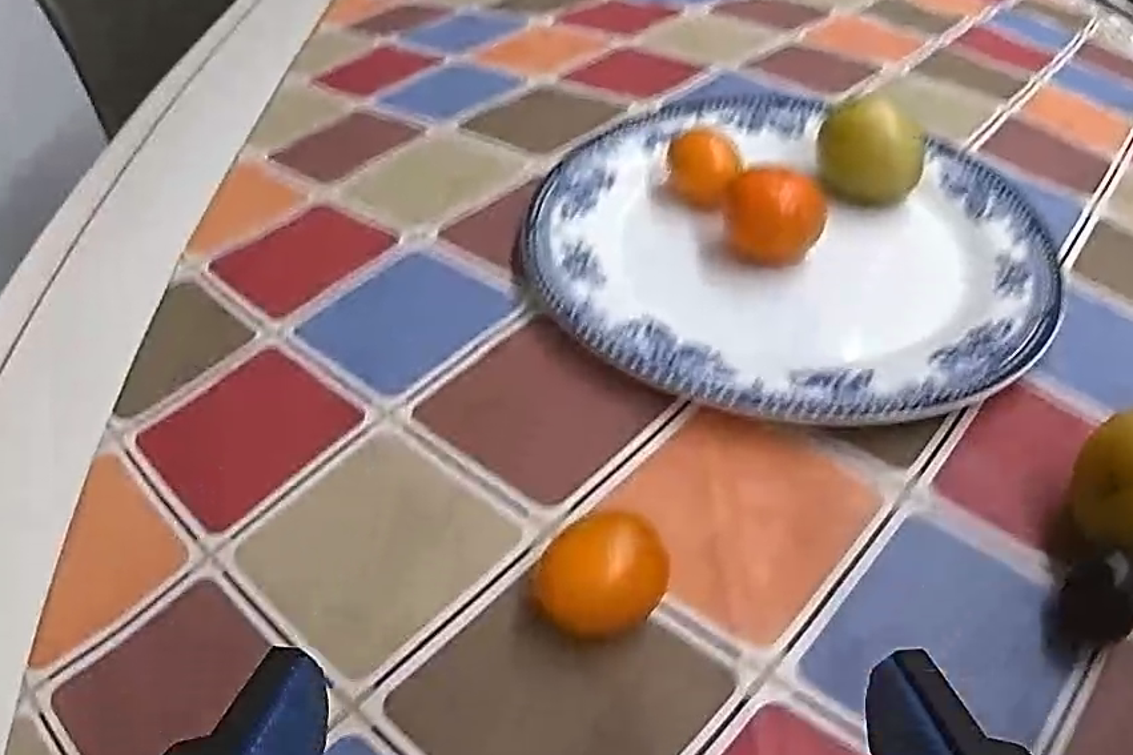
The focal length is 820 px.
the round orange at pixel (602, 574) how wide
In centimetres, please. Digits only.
3.5
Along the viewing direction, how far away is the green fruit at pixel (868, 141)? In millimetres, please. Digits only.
315
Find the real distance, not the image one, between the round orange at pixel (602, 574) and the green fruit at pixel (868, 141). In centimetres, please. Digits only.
22.7
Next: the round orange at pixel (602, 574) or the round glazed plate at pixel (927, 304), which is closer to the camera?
round orange
